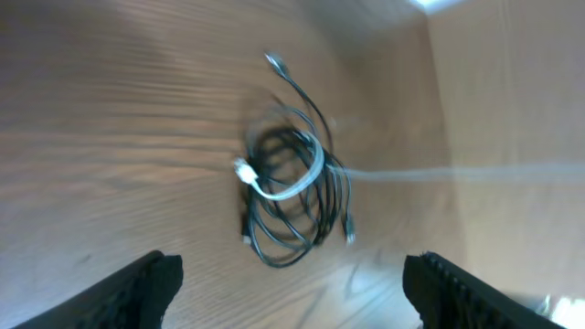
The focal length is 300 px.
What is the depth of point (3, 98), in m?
0.193
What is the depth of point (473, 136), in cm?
82.1
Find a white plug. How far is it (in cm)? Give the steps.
Position in the image: (247, 174)
Opposite edges: (234, 161), (254, 181)
Size in the image = sqrt((254 - 234)^2 + (181 - 161)^2) = 28 px
Physical size: about 3.2 cm
Distance from the camera = focal length * physical size / size in the image = 300 * 3.2 / 28 = 34.3 cm
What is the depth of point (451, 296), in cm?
7.4
